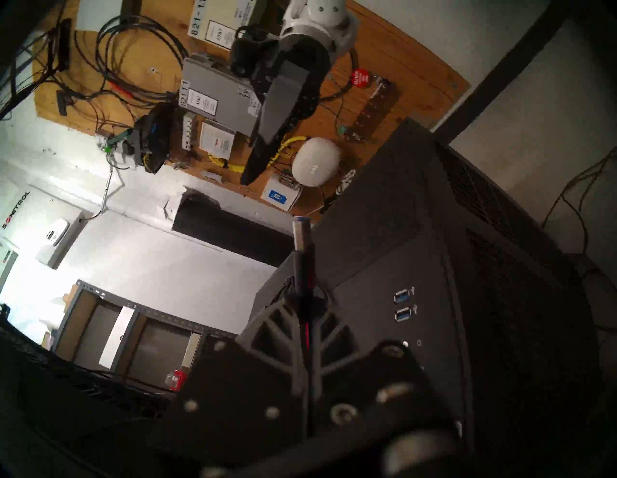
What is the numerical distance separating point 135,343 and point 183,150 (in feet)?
3.93

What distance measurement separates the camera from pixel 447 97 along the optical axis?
0.95 meters

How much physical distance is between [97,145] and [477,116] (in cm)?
223.0

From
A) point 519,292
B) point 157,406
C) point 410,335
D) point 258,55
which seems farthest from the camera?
point 157,406

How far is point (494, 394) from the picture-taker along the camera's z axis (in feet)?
0.31

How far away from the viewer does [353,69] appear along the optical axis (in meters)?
0.91

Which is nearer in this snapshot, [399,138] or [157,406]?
[399,138]

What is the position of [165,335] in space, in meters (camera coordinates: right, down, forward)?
(-0.919, 0.643, 1.406)

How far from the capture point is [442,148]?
0.808ft

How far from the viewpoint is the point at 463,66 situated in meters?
0.83

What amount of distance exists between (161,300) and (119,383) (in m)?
1.18

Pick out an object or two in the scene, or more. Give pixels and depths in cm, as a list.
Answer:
- plug [299,233]: 11.0 cm

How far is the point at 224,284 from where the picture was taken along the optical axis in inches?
69.62

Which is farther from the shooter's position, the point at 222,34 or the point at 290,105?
the point at 222,34

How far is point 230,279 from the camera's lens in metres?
1.80

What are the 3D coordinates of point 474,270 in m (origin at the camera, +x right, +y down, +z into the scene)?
(0.110, 0.022, 0.143)

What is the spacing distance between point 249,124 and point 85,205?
158.0 cm

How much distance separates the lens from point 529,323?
14.8cm
